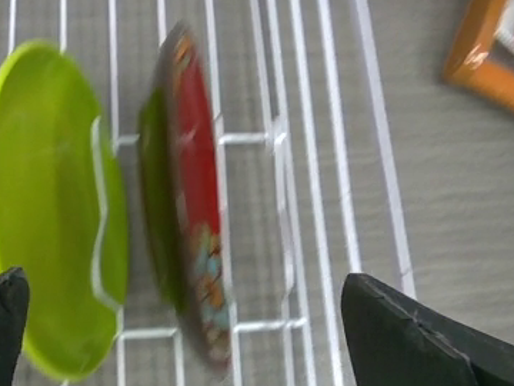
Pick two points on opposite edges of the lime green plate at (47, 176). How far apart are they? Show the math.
True size ~ 14.1 cm
Edge pixels: (39, 41), (61, 379)
Size in the image = sqrt((61 - 39)**2 + (379 - 41)**2) = 339 px
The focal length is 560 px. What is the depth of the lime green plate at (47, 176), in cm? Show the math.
Depth = focal length * true size / size in the image = 560 * 14.1 / 339 = 23.3 cm
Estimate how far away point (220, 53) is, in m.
0.367
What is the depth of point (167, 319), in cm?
32.2
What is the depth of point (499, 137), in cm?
38.0
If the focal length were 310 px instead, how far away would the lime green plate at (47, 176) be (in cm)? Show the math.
Depth = focal length * true size / size in the image = 310 * 14.1 / 339 = 12.9 cm
